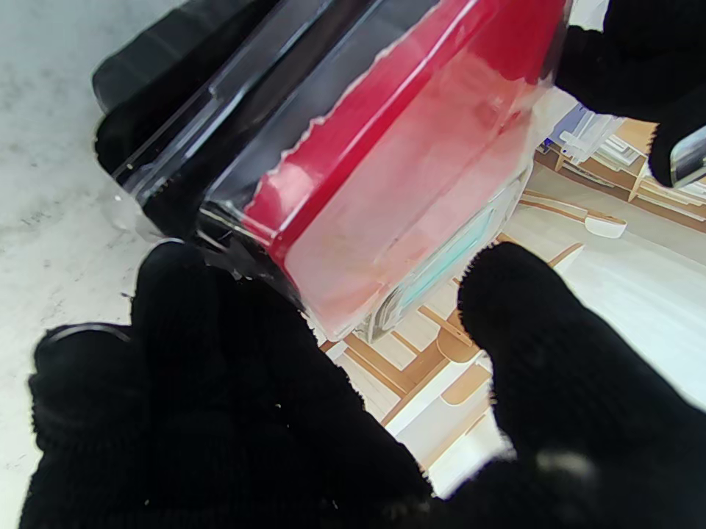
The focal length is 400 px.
Question: Estimate the distance from the camera to the spot at pixel (430, 390).
Answer: 48.3 centimetres

Question: what is distance of the spot at pixel (241, 170) to the camera
Answer: 9.5 centimetres

Question: What's the range from the camera to the spot at pixel (32, 178)?
Answer: 10.4 centimetres

Question: Depth reading at the spot at pixel (230, 106)?
Answer: 9.3 centimetres

Question: From the camera's point of view, which is nearer: the spot at pixel (299, 145) or the spot at pixel (89, 350)?
Answer: the spot at pixel (89, 350)

